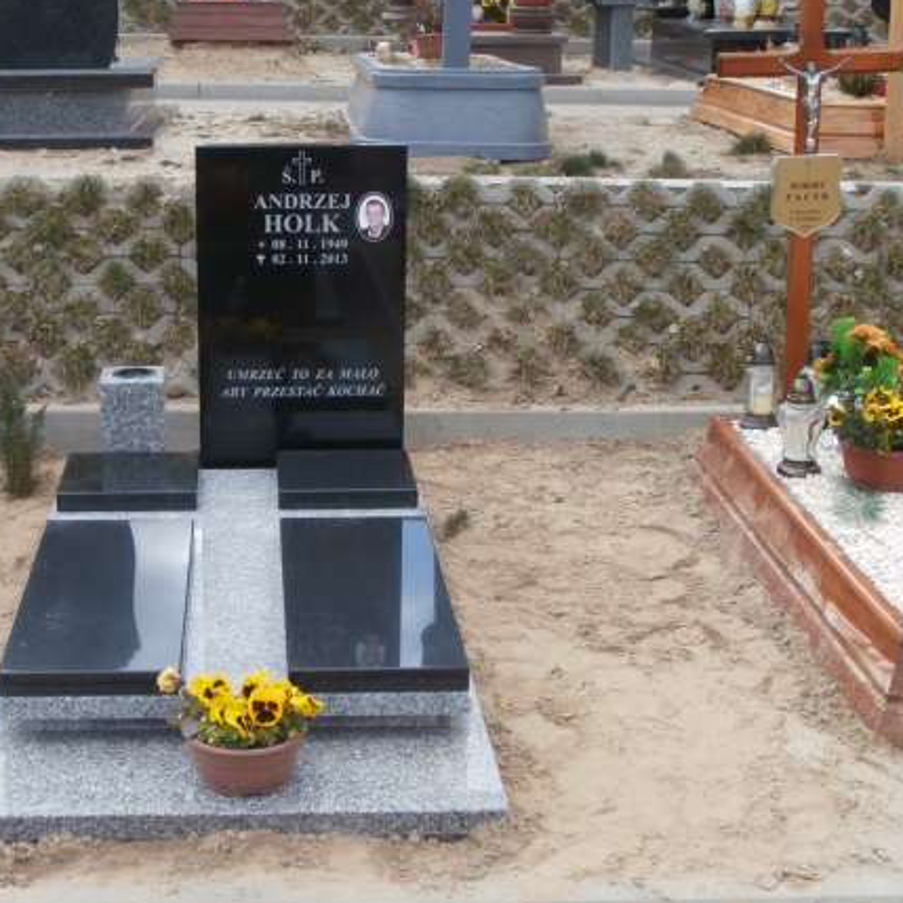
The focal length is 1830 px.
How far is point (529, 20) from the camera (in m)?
9.527
